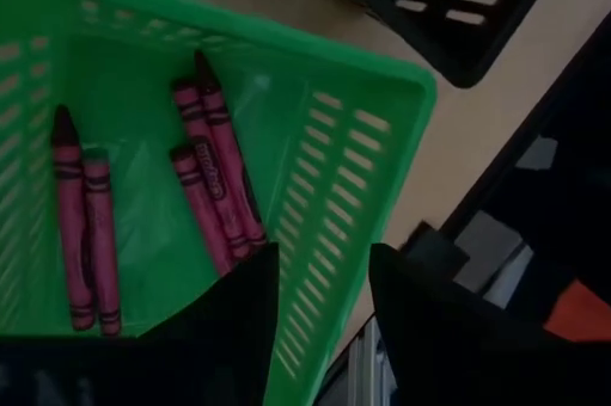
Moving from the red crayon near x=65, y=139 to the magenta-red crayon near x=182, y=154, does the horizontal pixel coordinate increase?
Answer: yes
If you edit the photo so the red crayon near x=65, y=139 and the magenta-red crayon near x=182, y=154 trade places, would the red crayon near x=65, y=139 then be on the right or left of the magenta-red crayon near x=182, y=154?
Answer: right
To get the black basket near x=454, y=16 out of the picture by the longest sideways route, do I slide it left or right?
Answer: left
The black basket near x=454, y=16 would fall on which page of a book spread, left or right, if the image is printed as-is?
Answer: right
